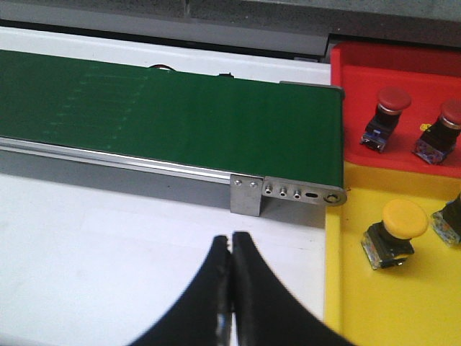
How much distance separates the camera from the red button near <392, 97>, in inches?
approximately 15.9 in

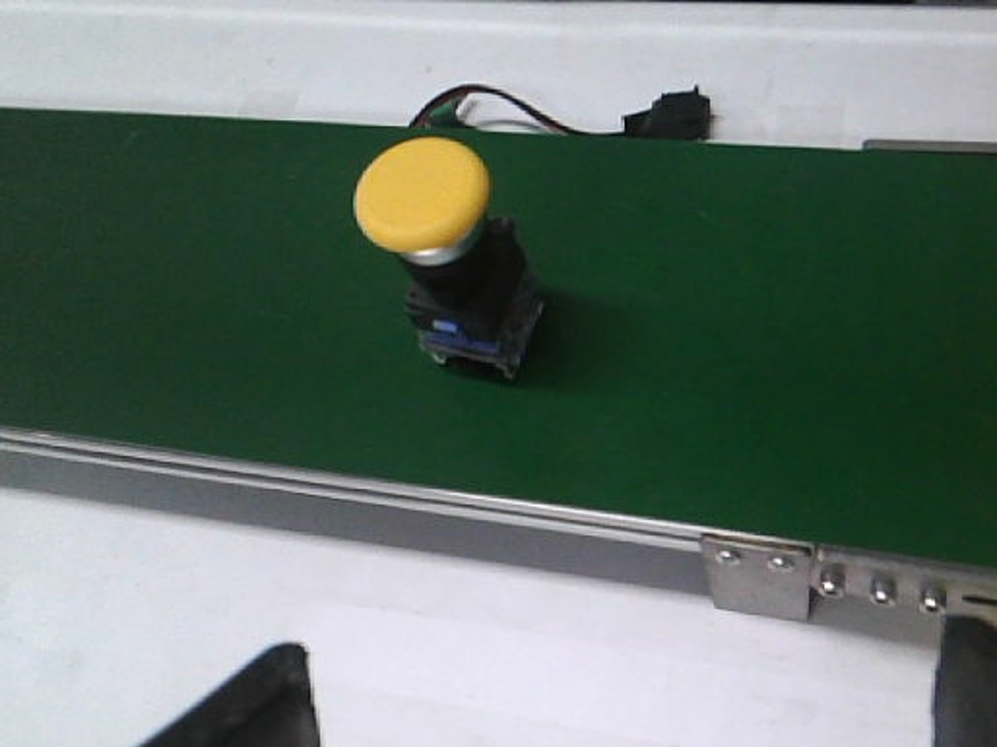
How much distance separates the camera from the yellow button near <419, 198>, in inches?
approximately 10.1 in

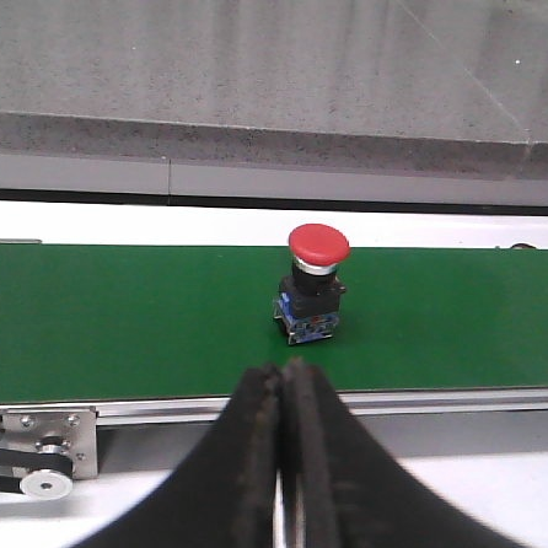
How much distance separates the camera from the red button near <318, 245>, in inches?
approximately 14.1 in

